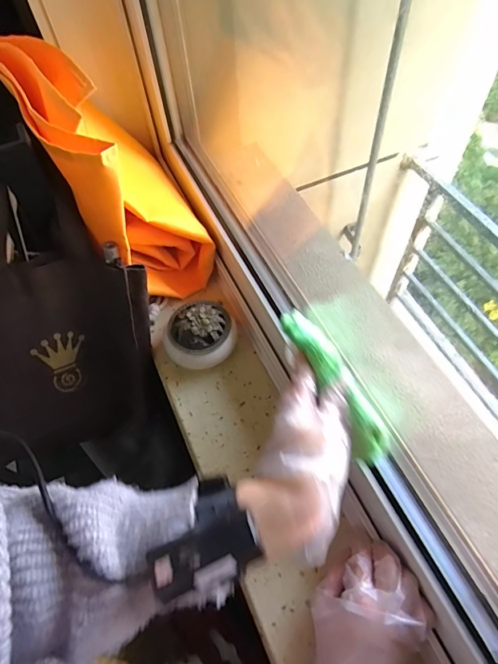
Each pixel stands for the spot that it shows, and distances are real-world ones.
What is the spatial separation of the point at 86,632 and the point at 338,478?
0.188m

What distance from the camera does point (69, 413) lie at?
59.2 cm

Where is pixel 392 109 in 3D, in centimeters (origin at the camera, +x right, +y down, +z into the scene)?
(42.4, -65.7, 125.8)

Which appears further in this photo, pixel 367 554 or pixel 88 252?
pixel 88 252

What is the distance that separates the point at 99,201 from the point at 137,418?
0.319m

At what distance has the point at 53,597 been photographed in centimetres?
26.9

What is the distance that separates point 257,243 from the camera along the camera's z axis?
2.198 ft

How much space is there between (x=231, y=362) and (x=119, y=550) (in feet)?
0.964

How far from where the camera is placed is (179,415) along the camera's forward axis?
20.31 inches

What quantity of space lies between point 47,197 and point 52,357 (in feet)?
0.628

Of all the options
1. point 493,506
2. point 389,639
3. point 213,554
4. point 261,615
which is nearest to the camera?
point 213,554

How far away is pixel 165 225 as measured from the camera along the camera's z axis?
53.9 centimetres

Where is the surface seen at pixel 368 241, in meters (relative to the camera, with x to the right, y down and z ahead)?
(0.462, -0.352, 1.655)

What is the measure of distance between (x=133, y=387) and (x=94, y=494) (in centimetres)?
32.2

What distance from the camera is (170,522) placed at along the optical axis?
11.11 inches

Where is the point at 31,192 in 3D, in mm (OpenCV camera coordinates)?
(-249, -160, 488)

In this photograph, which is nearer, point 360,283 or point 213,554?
point 213,554

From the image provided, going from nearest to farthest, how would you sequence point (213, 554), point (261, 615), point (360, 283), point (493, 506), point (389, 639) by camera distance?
1. point (213, 554)
2. point (389, 639)
3. point (261, 615)
4. point (493, 506)
5. point (360, 283)

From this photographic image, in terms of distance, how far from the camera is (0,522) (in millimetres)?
276

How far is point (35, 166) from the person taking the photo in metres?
0.472

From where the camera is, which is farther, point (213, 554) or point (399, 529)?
point (399, 529)

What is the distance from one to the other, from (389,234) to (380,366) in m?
1.139

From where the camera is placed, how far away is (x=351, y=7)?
2.980 feet
